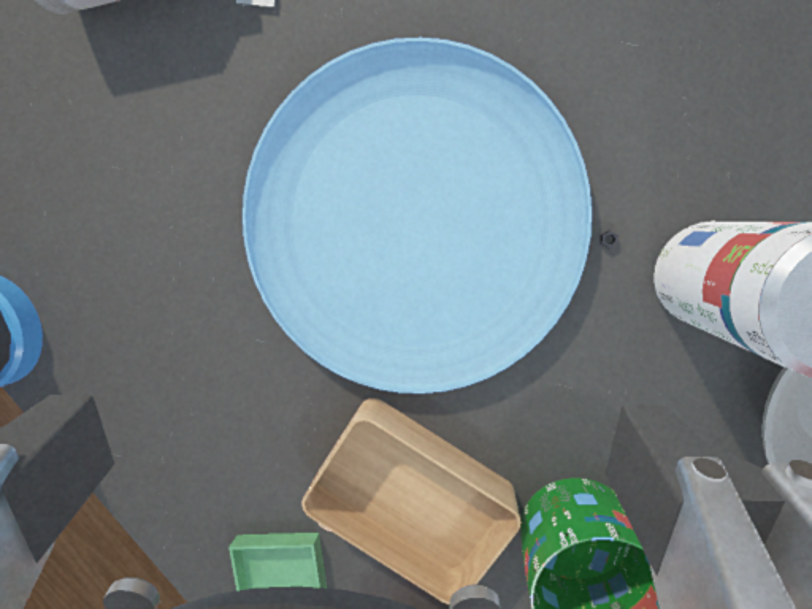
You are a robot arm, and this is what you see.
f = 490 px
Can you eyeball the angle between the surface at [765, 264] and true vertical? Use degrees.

around 1 deg

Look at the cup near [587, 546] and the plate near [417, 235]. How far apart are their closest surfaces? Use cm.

around 9.5 cm

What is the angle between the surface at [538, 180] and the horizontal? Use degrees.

around 10 deg

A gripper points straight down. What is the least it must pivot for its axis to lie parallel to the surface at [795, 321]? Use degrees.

around 90 deg

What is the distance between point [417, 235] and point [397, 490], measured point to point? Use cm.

around 18.9 cm

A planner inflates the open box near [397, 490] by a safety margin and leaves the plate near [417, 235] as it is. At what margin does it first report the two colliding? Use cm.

around 1.4 cm

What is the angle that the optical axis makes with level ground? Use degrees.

around 78 deg

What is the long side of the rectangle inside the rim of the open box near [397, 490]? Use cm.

around 12.7 cm

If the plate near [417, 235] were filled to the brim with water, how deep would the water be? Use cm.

around 1.4 cm

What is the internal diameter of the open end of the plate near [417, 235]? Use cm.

around 22.2 cm

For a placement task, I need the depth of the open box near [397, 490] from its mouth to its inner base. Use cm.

around 3.4 cm

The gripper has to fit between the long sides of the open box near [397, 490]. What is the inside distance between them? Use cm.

around 8.2 cm

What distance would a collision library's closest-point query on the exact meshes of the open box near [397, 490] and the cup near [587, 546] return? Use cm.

around 0.9 cm

